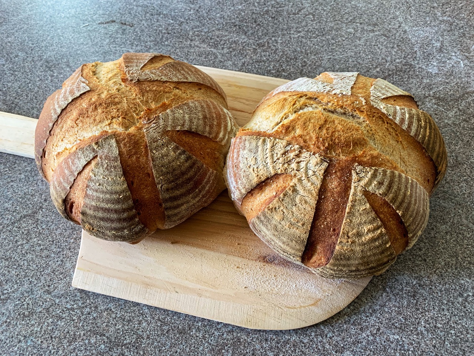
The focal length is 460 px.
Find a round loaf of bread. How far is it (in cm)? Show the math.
Position in the image: (336, 173)
Opposite edges: (224, 173), (444, 171)
Size in the image = √((444 − 224)² + (173 − 171)²) = 220 px
True size ≈ 21.0 cm
Distance = focal length × true size / size in the image = 460 × 21.0 / 220 = 43.9 cm
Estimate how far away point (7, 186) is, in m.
0.576
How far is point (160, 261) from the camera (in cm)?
49.5
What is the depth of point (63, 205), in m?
0.462
